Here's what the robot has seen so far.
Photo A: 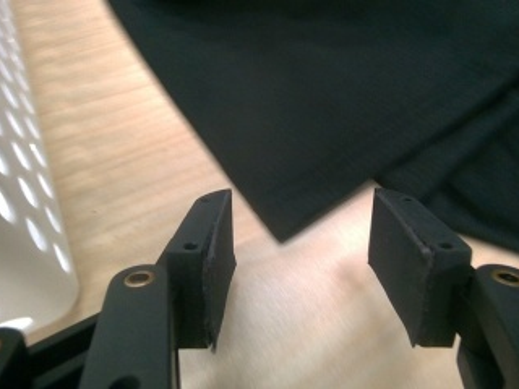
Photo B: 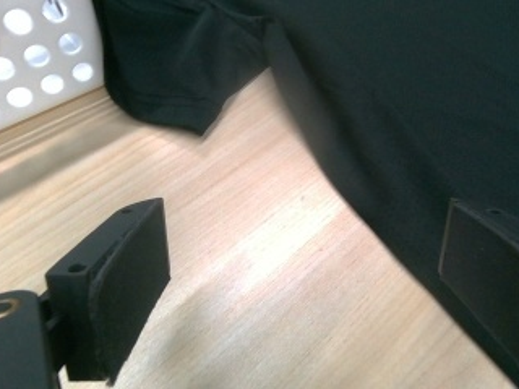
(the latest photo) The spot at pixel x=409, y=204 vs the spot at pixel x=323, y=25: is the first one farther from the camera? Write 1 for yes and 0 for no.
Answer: 0
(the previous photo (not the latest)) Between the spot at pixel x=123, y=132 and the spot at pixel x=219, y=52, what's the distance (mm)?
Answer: The real-world distance between the spot at pixel x=123, y=132 and the spot at pixel x=219, y=52 is approximately 58 mm.
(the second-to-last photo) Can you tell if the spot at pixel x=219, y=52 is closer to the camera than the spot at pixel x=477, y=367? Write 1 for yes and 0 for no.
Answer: 0
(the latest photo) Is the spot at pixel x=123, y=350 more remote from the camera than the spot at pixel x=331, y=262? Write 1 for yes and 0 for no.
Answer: 0
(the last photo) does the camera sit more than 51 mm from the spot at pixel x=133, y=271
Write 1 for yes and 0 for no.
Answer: 1
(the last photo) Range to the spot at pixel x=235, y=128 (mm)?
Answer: The spot at pixel x=235, y=128 lies at roughly 178 mm from the camera.
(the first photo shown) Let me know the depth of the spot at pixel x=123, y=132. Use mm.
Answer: The spot at pixel x=123, y=132 has a depth from the camera of 142 mm.
